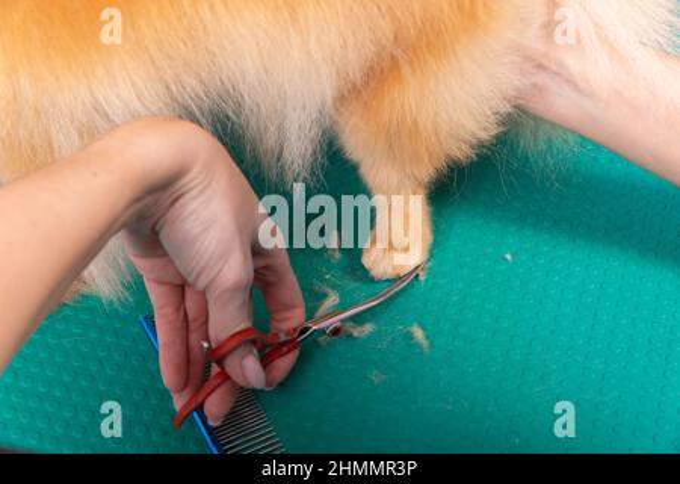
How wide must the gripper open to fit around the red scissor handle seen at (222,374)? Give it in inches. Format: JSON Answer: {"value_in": 1.1}
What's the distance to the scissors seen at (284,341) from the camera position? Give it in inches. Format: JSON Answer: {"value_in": 20.8}
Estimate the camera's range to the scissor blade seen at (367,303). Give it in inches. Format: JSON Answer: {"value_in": 22.4}
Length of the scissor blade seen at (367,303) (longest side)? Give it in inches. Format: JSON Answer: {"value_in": 2.9}
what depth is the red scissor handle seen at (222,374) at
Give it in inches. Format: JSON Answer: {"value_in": 20.3}
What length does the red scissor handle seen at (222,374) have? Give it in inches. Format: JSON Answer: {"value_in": 2.9}
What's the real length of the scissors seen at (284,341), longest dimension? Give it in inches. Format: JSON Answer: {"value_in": 6.7}
